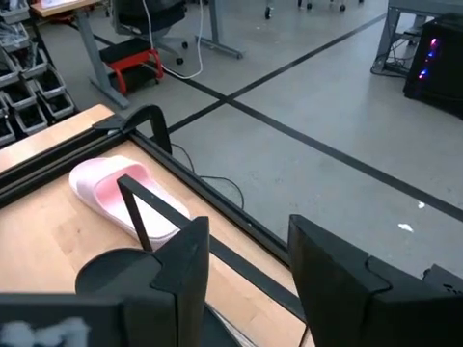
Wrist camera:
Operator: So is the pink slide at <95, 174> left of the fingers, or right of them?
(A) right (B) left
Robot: B
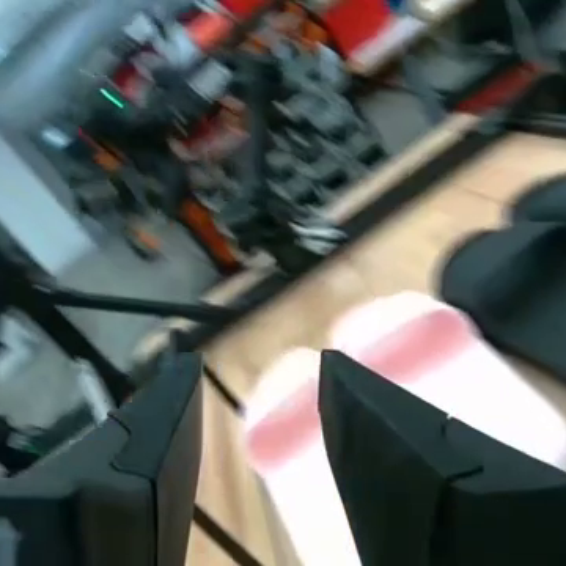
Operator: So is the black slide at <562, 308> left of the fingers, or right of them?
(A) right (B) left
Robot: A
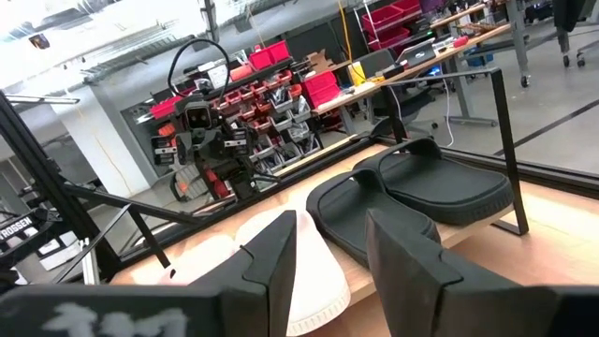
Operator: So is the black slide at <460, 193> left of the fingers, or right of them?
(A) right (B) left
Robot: A
